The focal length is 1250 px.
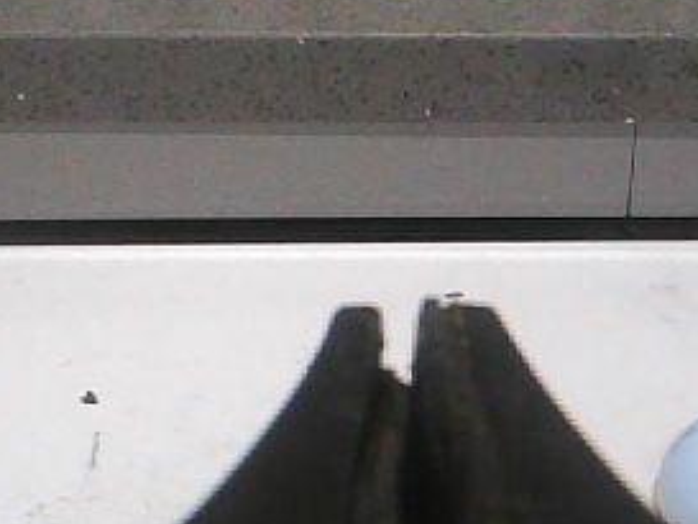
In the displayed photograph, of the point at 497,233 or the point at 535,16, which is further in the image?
the point at 497,233

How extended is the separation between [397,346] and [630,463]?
102 mm

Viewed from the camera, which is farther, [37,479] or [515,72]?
[515,72]

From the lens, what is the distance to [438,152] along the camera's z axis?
53.7 cm

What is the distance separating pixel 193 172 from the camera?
0.542 meters

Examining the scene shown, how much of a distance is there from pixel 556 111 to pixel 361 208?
97 mm

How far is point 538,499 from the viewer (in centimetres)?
8.5

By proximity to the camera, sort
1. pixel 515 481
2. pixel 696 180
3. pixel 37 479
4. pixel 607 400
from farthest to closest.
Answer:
pixel 696 180
pixel 607 400
pixel 37 479
pixel 515 481

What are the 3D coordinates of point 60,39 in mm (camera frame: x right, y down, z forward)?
(-116, -90, 506)

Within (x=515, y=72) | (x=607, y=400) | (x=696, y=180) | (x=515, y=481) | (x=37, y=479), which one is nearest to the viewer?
(x=515, y=481)

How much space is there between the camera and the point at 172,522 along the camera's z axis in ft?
1.302

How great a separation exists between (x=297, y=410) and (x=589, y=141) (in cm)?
44.8

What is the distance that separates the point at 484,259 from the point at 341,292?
0.217ft

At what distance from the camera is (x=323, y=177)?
0.542 metres

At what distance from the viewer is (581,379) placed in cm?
45.7

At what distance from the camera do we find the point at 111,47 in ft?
1.662

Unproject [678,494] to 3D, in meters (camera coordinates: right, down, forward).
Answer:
(0.095, 0.067, 0.369)

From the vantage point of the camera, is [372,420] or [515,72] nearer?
[372,420]

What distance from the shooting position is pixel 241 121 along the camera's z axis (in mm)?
522

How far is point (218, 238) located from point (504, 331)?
0.448 meters

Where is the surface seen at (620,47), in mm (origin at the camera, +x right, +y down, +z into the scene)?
(110, -86, 497)

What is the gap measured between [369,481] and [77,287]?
1.445 feet

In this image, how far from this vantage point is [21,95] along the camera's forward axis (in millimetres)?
519
